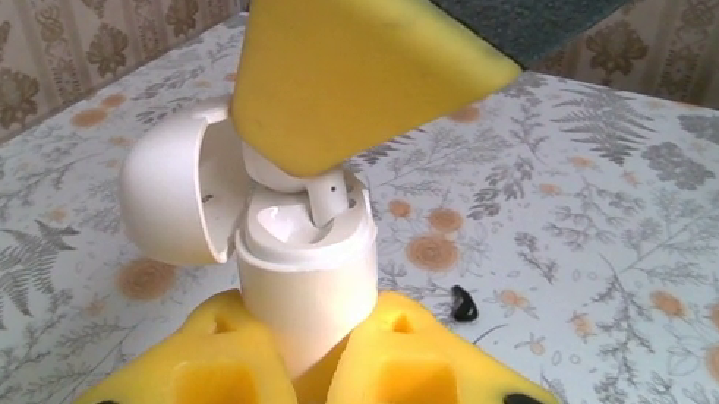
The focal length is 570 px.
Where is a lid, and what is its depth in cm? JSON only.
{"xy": [183, 174], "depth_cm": 7.6}
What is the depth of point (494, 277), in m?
0.420
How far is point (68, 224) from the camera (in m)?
0.488
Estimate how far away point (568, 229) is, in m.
0.460
